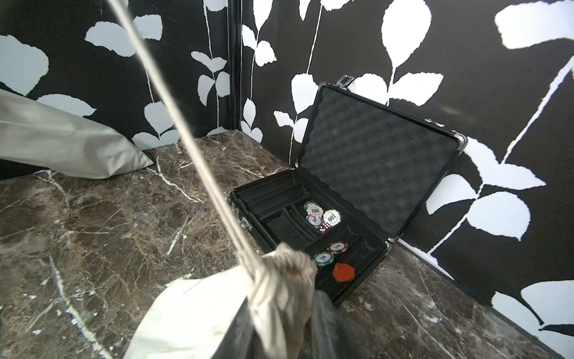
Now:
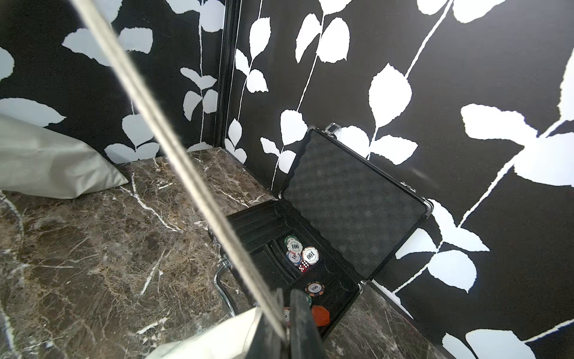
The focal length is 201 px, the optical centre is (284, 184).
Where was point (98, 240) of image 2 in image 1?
[129, 211]
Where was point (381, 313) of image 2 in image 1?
[415, 272]
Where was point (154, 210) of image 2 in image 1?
[177, 185]
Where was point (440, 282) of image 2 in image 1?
[484, 233]
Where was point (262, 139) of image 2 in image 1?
[275, 113]
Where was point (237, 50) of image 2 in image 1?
[243, 26]
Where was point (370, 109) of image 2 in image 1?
[384, 49]
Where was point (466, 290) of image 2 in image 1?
[518, 237]
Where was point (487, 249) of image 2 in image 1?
[542, 183]
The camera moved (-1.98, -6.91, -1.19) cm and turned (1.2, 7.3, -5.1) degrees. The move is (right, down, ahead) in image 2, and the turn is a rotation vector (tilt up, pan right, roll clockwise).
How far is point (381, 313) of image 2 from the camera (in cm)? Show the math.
Match in image 1: (415, 272)
Lens distortion: small, but non-square pixels can throw off triangulation
Depth ~ 43.5 cm
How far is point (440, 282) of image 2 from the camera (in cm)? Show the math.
Match in image 1: (484, 233)
Lens distortion: small, but non-square pixels can throw off triangulation
Depth ~ 41.5 cm
